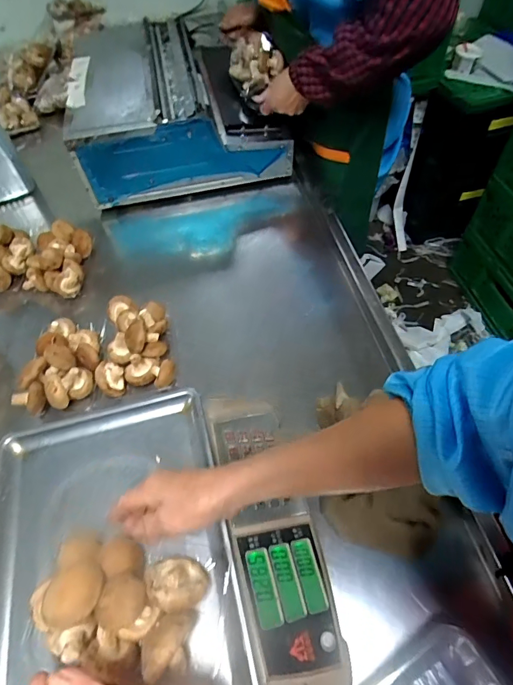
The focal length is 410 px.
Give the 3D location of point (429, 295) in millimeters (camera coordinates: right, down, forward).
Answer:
(690, -186, 1631)

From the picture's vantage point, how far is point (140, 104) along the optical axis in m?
0.772

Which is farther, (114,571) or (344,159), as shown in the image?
(344,159)

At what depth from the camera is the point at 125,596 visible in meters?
0.343

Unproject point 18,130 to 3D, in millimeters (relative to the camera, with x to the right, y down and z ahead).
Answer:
(-603, -536, 1032)

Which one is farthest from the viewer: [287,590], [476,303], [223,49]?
[476,303]

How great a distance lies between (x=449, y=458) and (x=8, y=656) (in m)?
0.428

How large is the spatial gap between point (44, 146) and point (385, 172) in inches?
32.94

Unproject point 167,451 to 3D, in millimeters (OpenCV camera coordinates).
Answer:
(-105, 128, 479)

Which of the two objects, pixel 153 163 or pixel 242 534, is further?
pixel 153 163

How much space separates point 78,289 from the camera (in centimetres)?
73.7

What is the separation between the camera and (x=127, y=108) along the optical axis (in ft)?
2.516

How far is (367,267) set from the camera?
1.707 meters

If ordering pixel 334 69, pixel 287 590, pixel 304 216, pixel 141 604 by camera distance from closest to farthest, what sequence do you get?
pixel 141 604
pixel 287 590
pixel 334 69
pixel 304 216

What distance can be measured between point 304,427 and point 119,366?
0.303 meters

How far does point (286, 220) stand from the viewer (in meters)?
0.880

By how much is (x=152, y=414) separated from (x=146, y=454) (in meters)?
0.048

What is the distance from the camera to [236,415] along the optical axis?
552 mm

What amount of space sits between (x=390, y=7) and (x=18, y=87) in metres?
0.957

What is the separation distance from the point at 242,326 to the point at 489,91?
125.4 centimetres

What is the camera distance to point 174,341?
0.682 m

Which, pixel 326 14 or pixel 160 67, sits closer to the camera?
pixel 326 14

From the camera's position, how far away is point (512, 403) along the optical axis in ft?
0.906
